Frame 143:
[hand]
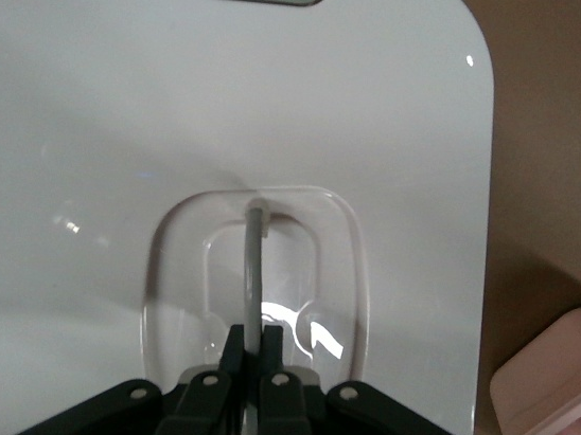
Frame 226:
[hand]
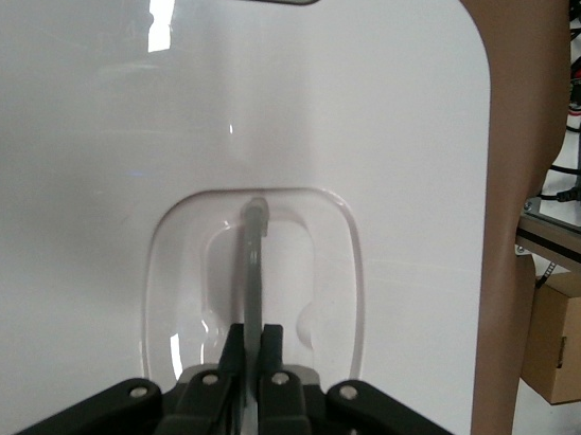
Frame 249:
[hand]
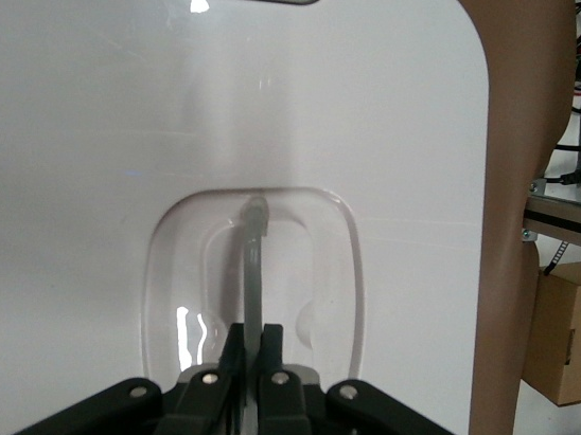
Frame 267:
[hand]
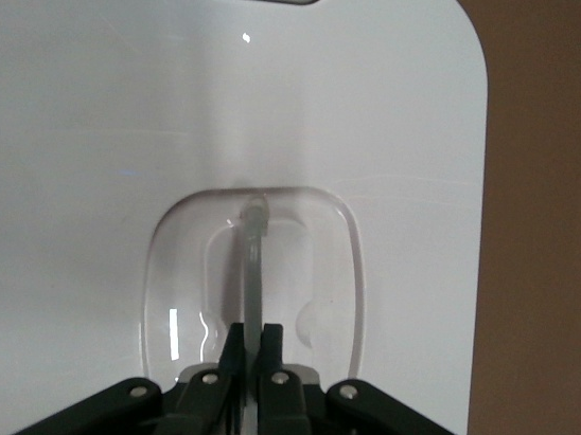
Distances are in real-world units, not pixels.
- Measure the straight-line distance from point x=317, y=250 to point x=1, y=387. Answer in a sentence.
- Point x=1, y=387 lies at a distance from point x=317, y=250 of about 15.0cm.
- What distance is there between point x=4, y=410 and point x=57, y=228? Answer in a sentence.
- Going straight from point x=4, y=410 to point x=57, y=228 covers 8.6cm.
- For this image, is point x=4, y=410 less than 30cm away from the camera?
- Yep
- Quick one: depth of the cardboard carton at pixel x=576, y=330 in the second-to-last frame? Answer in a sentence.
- The cardboard carton at pixel x=576, y=330 in the second-to-last frame has a depth from the camera of 51.0cm.
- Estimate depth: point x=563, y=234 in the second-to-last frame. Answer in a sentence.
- The camera is separated from point x=563, y=234 in the second-to-last frame by 44.6cm.
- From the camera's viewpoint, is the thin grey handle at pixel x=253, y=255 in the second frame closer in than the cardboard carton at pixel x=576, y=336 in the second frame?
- Yep
